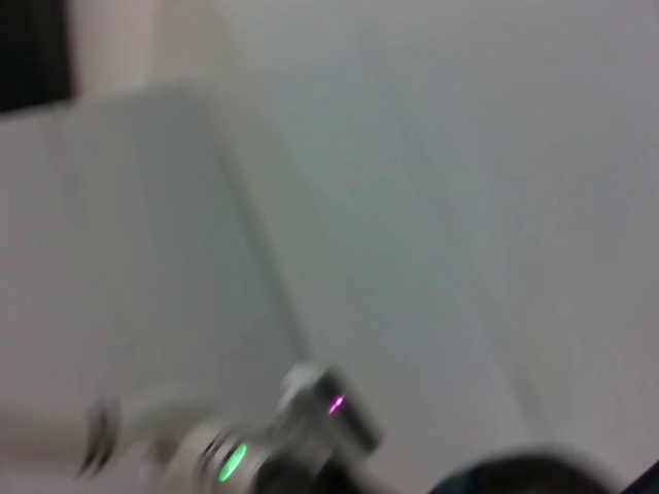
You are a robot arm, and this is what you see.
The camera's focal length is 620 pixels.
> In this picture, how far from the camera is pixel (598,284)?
0.60 m
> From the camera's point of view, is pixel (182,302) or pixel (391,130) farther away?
pixel (182,302)
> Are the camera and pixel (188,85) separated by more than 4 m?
no
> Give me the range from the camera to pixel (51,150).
1.53 m
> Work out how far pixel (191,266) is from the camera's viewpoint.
1.54 m
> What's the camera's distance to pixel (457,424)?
0.92 m
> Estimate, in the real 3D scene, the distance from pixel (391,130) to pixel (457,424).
0.44 m
